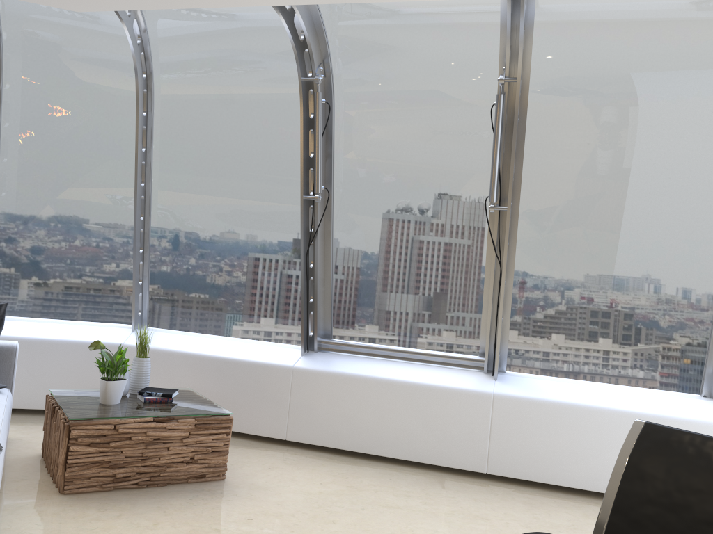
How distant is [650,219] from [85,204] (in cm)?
455

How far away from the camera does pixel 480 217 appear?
4.70 m

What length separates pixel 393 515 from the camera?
3560 mm

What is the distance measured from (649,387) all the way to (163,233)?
4.20m

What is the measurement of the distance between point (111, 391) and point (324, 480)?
148 cm

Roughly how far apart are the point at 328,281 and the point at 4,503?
108 inches

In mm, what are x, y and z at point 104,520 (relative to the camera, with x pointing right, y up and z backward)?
(-1268, -1278, -3110)

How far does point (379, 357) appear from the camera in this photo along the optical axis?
16.5 ft

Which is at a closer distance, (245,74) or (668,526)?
(668,526)

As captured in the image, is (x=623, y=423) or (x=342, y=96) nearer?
(x=623, y=423)

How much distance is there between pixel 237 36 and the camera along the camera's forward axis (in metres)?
4.69

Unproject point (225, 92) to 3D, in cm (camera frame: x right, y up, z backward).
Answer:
(-106, 142, -502)

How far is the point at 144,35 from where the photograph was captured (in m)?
4.86

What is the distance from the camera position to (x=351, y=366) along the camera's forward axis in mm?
4832

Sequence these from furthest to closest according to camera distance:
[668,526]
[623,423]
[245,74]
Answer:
[245,74] → [623,423] → [668,526]

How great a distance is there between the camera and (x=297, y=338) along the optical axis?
5.37 meters

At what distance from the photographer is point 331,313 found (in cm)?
522

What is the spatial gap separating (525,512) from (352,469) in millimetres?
1212

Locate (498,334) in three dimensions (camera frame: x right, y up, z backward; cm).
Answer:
(104, -49, -454)

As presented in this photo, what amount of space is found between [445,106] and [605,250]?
158 centimetres

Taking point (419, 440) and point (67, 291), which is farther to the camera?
point (67, 291)

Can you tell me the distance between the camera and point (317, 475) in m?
4.18

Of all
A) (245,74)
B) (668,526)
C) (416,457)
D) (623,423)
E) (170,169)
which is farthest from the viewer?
(170,169)
